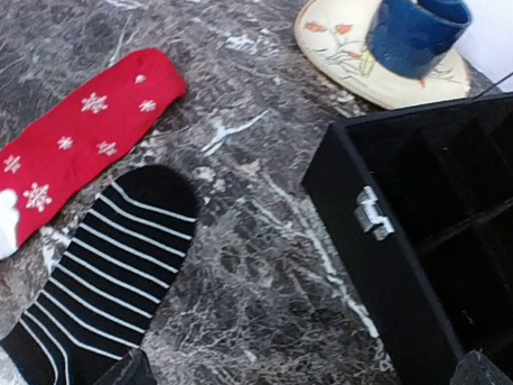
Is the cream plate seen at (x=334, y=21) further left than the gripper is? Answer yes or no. no
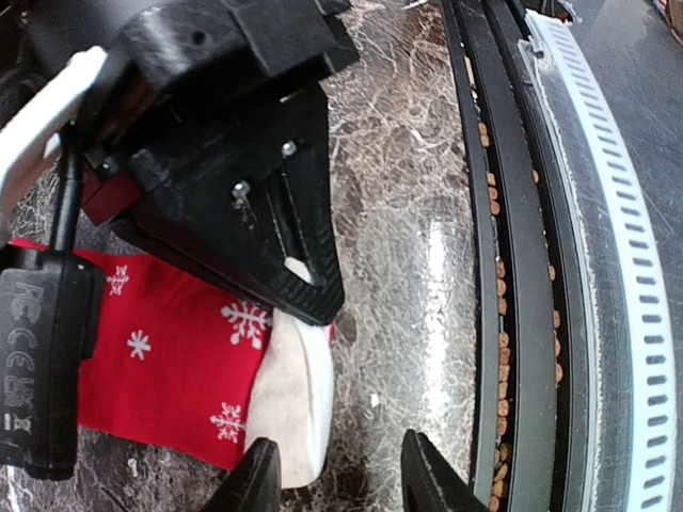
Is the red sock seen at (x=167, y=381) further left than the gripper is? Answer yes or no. yes
